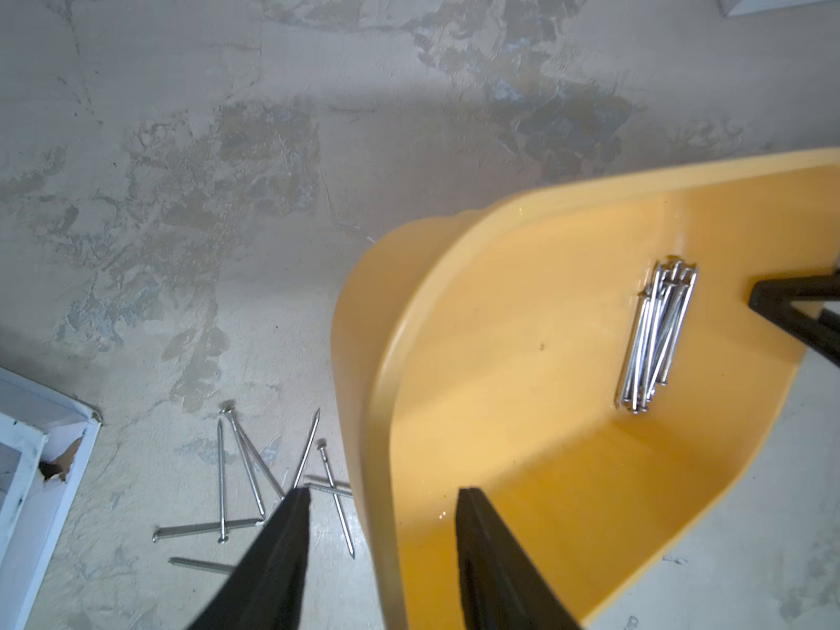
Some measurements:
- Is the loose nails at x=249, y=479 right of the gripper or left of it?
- left
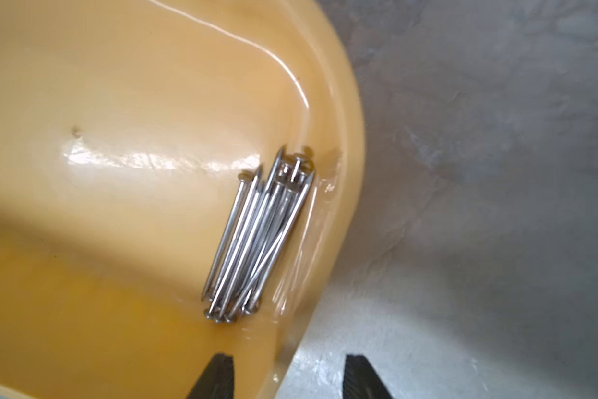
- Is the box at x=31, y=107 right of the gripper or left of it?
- left
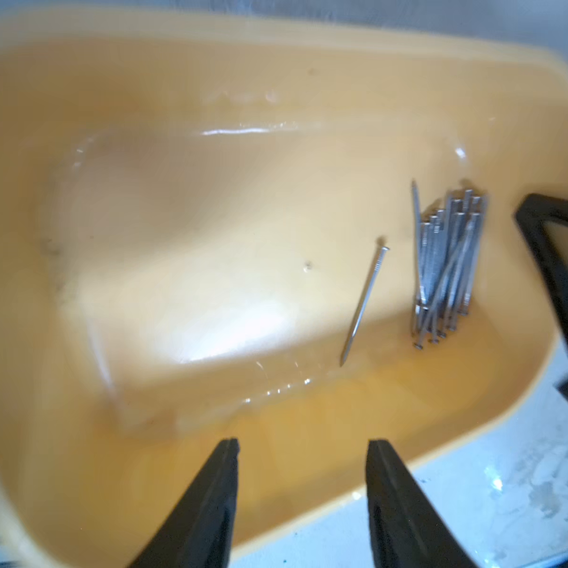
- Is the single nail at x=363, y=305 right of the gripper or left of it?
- right
